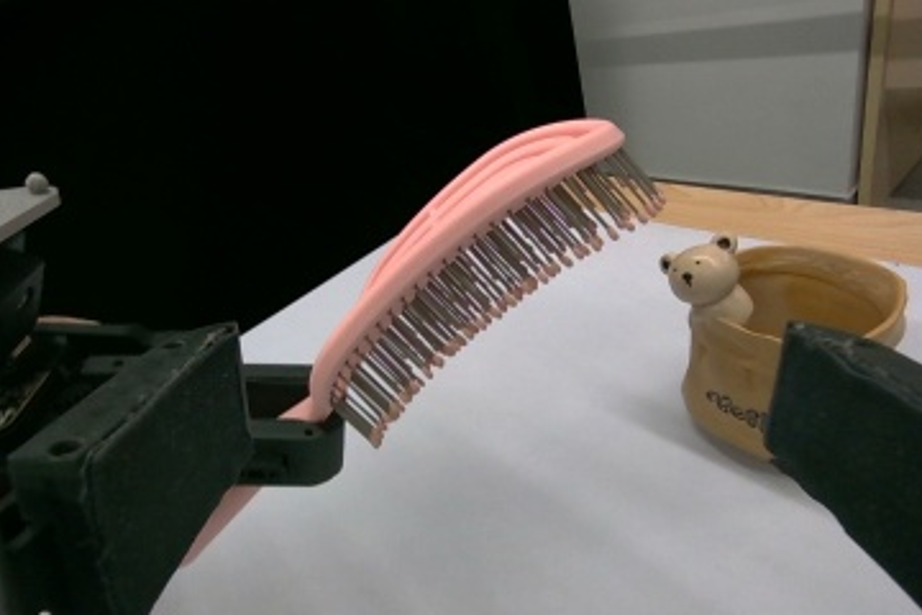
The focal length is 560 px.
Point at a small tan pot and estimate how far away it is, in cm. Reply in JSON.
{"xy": [815, 288], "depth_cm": 25.2}
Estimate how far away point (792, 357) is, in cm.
8.8
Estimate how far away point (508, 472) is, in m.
0.295
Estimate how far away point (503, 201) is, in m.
0.146
